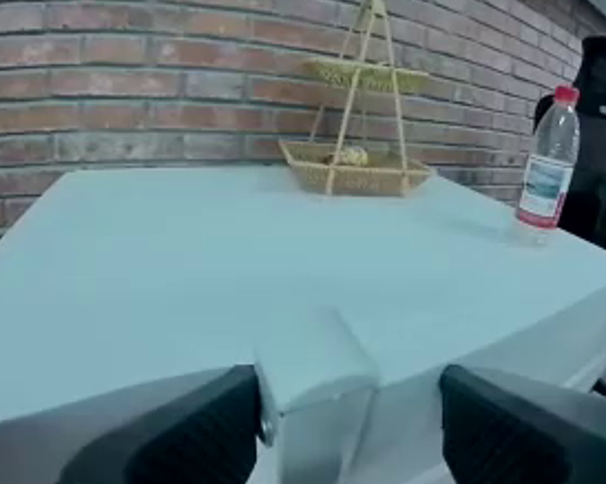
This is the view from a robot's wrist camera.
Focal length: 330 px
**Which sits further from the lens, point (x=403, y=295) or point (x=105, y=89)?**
point (x=105, y=89)

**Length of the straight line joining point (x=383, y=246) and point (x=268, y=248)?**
13.5 cm

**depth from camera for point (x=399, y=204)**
52.6 cm

